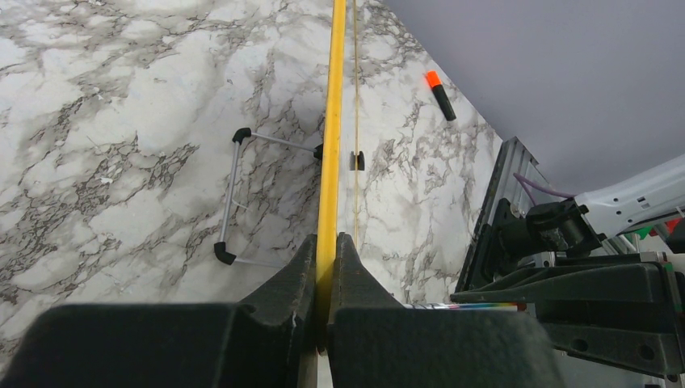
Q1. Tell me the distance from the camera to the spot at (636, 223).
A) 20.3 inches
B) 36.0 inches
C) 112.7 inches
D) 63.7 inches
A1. A

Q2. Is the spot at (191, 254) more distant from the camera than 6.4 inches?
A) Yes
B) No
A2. A

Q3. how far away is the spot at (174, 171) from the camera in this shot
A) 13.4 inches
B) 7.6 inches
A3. A

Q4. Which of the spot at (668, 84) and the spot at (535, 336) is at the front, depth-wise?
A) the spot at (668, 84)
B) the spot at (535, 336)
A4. B

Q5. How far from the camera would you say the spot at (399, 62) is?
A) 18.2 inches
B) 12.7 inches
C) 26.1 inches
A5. C

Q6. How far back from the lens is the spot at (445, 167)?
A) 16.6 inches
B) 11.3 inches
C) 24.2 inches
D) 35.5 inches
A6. C

